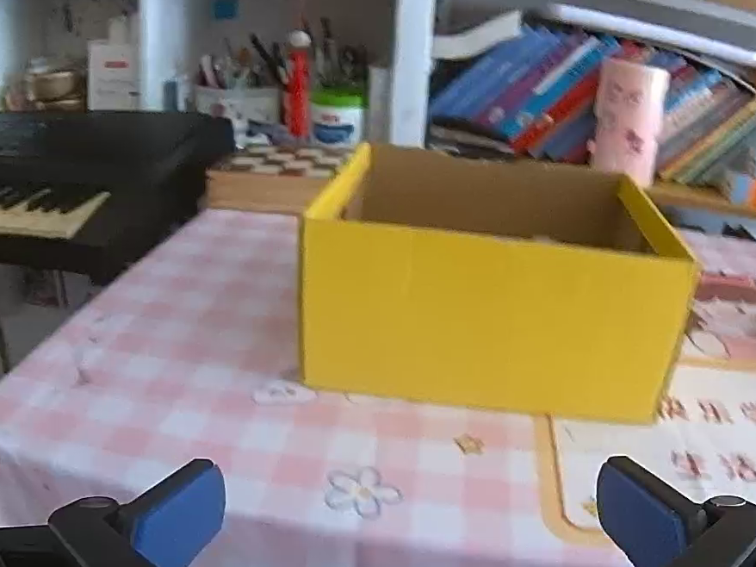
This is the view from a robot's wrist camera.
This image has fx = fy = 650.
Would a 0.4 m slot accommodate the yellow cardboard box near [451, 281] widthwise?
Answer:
yes
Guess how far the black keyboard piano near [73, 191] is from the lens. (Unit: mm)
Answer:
The range from the camera to the black keyboard piano near [73, 191] is 680 mm.
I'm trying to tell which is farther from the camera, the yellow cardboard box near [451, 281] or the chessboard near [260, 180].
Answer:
Of the pair the yellow cardboard box near [451, 281] and the chessboard near [260, 180], the one farther out is the chessboard.
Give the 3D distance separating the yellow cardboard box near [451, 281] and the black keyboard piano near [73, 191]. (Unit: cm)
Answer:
The distance separating the yellow cardboard box near [451, 281] and the black keyboard piano near [73, 191] is roughly 54.2 cm.
